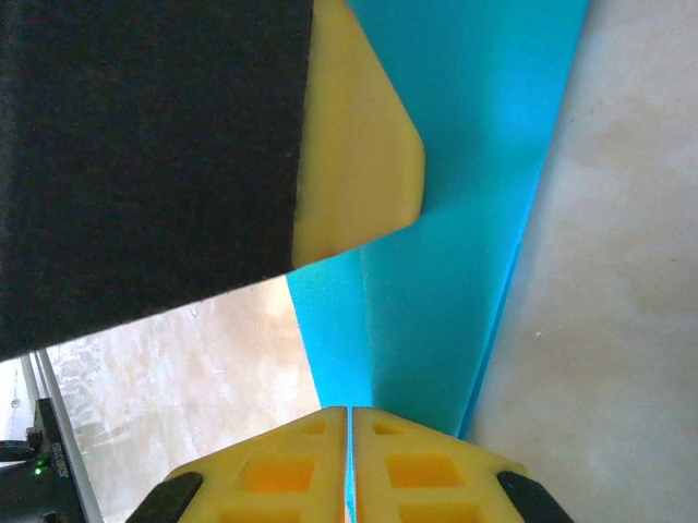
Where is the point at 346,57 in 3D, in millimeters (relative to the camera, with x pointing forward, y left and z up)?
(61, 0, 30)

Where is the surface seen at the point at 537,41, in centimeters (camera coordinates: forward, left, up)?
(7.2, -3.2, 3.8)

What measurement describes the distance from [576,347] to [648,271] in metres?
0.017

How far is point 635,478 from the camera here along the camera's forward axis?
0.066m

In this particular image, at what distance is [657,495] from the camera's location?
0.064 metres

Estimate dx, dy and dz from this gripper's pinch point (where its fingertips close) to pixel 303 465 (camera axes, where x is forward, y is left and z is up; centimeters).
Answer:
(-2.3, 0.8, 0.3)

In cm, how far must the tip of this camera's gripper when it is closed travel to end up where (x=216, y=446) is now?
9.6

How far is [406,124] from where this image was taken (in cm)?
7.3

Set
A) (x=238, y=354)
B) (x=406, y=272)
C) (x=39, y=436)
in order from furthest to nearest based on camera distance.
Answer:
(x=39, y=436), (x=238, y=354), (x=406, y=272)

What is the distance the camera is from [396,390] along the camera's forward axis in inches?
3.50

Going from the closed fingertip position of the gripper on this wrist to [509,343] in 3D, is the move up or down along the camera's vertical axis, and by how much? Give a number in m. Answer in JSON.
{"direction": "up", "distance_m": 0.020}

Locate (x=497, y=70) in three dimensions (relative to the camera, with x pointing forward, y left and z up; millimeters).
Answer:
(74, -26, 34)

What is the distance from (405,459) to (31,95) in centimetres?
6.9

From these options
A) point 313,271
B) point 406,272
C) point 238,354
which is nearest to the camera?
point 406,272

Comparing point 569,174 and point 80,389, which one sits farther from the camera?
point 80,389

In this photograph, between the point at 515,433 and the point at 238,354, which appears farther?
the point at 238,354

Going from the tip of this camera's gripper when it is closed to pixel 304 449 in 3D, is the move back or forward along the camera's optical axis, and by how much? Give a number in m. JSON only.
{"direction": "back", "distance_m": 0.022}

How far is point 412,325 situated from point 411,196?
0.025 m

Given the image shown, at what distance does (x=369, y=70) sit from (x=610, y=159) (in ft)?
0.138

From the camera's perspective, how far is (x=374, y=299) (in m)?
0.089

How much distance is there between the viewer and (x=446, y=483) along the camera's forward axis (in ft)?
0.230

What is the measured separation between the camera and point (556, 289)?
0.076 m

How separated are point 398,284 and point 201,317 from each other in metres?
0.119

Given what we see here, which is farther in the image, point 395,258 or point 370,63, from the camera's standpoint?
point 395,258

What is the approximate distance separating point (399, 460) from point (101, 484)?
0.291m

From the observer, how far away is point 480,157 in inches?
3.01

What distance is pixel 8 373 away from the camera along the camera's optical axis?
58.2cm
